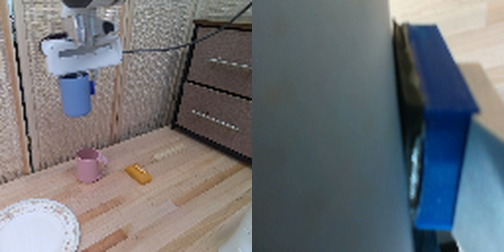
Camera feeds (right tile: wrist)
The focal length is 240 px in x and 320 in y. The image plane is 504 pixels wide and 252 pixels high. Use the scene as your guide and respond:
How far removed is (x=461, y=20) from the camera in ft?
1.66

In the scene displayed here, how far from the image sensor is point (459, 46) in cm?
52.7

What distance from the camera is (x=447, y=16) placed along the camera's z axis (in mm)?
508

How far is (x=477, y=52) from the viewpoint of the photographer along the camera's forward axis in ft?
1.74

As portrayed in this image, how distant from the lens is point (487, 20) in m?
0.50
